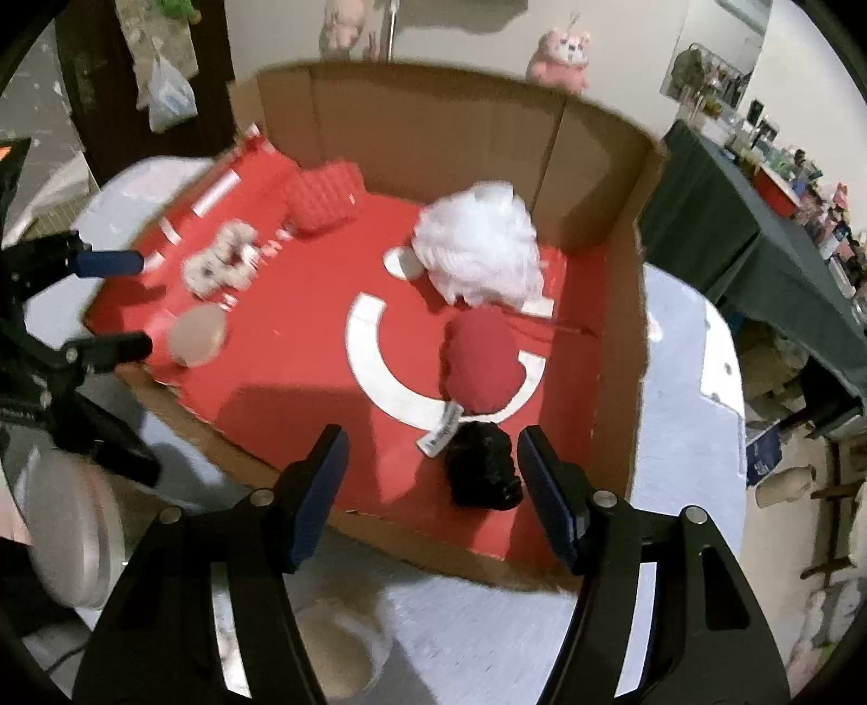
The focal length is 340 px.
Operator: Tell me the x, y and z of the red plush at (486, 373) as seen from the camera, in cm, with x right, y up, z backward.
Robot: (3.0, -1.4, -18.0)
